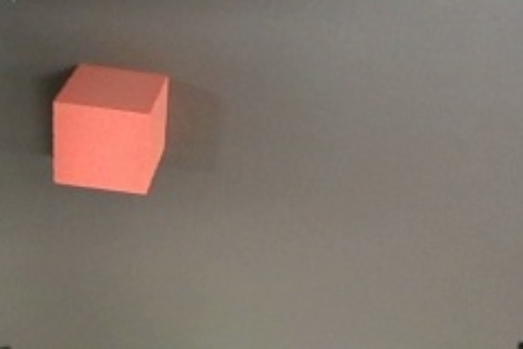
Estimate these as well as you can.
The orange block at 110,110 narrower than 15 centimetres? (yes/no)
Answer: Yes
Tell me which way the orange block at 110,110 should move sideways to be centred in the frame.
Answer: right
